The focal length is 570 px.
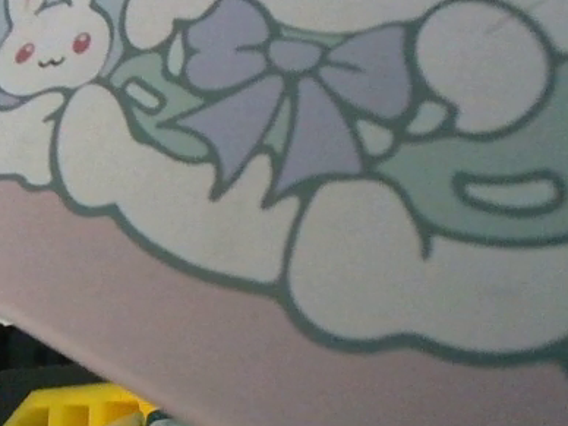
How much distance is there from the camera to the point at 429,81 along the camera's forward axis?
0.183 ft

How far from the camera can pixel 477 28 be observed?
5.6 centimetres

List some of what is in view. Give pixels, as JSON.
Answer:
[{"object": "pink-edged cartoon lid", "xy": [344, 133]}]

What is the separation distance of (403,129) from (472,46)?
1.0 cm

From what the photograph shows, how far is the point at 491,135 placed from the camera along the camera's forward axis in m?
0.05

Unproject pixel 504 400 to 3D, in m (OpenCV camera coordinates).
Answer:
(0.018, 0.015, 0.048)

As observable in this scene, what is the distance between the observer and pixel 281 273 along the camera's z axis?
0.178 ft

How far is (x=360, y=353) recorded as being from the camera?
0.05m

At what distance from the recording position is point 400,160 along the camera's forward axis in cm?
5.4

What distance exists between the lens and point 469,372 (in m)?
0.05

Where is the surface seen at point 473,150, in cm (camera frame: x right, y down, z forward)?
(1.7, -0.6, 5.3)

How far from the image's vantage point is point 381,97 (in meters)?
0.06

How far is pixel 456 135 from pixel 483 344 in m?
0.02
